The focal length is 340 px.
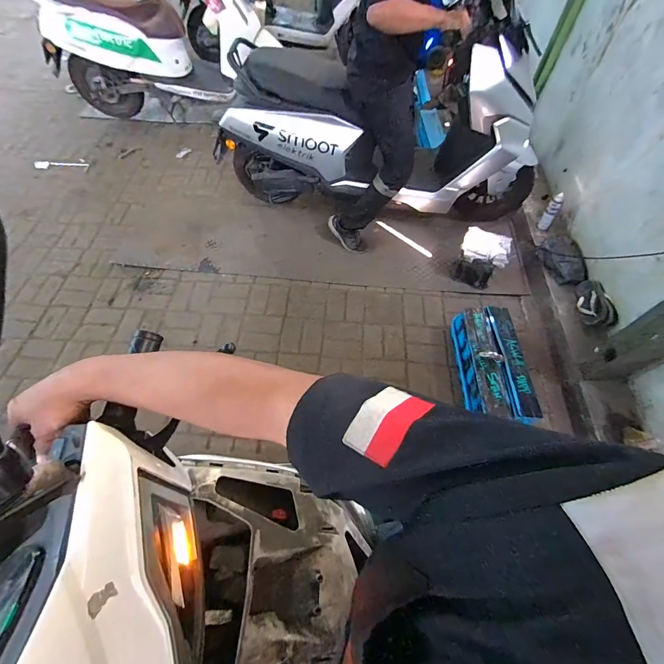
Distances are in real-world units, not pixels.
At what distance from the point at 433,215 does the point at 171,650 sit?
2.153 m

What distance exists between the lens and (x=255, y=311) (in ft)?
5.858

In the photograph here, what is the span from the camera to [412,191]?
1.871 meters

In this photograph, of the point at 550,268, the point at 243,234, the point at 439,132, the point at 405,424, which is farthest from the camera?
the point at 439,132

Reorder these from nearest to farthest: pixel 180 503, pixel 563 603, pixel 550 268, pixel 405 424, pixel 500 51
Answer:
pixel 563 603 < pixel 405 424 < pixel 180 503 < pixel 500 51 < pixel 550 268

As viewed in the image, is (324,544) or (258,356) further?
(258,356)

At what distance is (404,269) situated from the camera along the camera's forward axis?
201.0cm

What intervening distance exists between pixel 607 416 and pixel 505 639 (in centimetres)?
160.3

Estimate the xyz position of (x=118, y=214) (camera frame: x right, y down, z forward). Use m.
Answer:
(-1.392, -0.765, 2.185)

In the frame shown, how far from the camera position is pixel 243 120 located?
1.657 metres

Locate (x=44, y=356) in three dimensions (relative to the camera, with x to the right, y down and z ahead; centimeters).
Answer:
(-144.3, 12.4, 168.2)

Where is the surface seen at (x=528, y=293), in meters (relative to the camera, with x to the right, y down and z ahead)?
(1.056, -0.209, 1.798)

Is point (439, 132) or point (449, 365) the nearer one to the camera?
point (449, 365)

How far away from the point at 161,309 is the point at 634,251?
7.246 feet

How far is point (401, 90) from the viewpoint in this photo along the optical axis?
1.482 meters

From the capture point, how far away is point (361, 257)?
2.025 meters

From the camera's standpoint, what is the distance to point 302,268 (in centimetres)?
198.3

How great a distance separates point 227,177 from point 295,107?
97.7 centimetres

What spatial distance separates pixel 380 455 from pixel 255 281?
5.699ft

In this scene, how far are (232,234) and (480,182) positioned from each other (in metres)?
1.458

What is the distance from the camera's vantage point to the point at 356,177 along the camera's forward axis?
1818mm

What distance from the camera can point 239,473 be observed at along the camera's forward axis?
0.608 metres

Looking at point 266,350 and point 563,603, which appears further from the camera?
point 266,350
